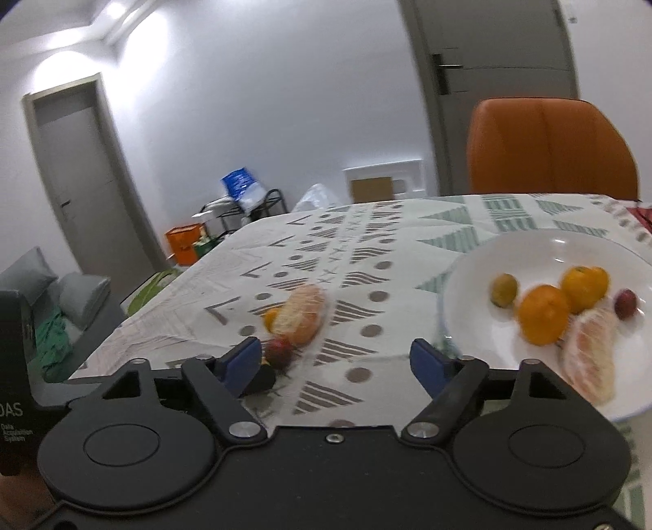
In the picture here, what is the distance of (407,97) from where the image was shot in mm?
1385

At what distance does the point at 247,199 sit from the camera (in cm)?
182.5

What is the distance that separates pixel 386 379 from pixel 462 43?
163.1cm

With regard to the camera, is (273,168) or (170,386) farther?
(273,168)

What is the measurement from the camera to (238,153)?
189.3 cm

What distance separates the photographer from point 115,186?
6.880ft

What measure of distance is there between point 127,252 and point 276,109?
1.804 meters

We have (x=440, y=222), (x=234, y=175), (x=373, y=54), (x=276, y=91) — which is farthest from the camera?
(x=234, y=175)

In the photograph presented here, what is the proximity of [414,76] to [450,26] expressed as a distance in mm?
363

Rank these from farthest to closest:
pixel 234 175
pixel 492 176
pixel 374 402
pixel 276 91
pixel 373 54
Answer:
pixel 234 175 → pixel 276 91 → pixel 373 54 → pixel 492 176 → pixel 374 402

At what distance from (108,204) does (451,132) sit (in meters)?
2.641

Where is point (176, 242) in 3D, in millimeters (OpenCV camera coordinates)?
(-1360, -232, 2361)

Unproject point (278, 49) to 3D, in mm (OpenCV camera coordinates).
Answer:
(-329, -1290, 1421)

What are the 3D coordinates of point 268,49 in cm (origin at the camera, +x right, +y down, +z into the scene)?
(-39.7, -130.7, 143.8)

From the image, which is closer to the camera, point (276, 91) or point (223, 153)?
point (276, 91)

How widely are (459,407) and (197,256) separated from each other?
242.6 cm

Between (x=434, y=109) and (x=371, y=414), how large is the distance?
1584mm

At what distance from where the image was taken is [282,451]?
5.1 centimetres

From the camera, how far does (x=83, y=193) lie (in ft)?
5.913

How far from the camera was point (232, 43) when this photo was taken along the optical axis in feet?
4.776

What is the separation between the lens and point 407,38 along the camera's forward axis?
1.196 metres

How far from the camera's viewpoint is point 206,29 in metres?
1.426

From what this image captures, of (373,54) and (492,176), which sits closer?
(492,176)
